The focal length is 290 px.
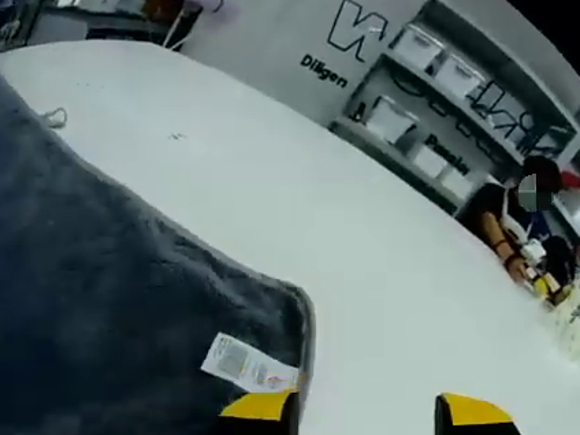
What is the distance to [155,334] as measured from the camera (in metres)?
0.13

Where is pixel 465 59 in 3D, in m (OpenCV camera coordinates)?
(1.360, -1.439, 1.880)

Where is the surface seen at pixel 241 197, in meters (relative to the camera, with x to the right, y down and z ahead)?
(-0.051, -0.021, 0.298)

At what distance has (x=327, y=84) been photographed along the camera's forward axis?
92.86 inches

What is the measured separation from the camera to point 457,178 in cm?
184.6

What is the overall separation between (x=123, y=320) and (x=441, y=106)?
103.49 inches

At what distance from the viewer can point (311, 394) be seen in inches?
5.84

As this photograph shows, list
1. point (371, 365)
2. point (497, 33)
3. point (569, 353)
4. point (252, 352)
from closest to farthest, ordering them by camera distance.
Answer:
point (252, 352), point (371, 365), point (569, 353), point (497, 33)

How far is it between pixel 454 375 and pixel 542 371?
0.29 m

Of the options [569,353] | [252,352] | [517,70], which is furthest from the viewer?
[517,70]

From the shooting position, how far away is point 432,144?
228.4 centimetres

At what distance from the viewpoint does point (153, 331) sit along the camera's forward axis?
0.14m

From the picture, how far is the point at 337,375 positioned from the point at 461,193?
211.3 centimetres

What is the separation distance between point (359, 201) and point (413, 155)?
5.734 ft

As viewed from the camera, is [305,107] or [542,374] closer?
[542,374]

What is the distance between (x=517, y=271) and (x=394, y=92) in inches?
78.12

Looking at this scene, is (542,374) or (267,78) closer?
(542,374)

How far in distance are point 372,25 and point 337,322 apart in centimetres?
262.1

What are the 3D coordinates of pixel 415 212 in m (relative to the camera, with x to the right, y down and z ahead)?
(0.279, -0.016, 0.610)

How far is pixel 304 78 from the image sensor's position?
7.825ft

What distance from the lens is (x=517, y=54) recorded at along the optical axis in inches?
66.77

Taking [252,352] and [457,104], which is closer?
[252,352]

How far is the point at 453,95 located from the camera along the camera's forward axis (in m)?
1.56
